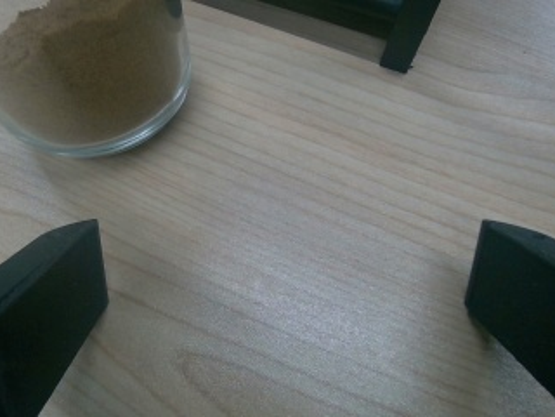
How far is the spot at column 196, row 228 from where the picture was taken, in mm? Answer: Depth: 83 millimetres.
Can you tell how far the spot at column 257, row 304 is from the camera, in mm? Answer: About 76 millimetres from the camera.
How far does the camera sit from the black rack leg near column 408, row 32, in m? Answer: Approximately 0.096 metres.
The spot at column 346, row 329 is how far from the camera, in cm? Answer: Estimated at 7.5 centimetres.
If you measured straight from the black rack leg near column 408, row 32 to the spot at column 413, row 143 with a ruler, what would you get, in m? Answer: Looks like 0.028 metres.
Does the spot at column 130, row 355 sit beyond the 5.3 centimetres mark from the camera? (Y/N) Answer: Y
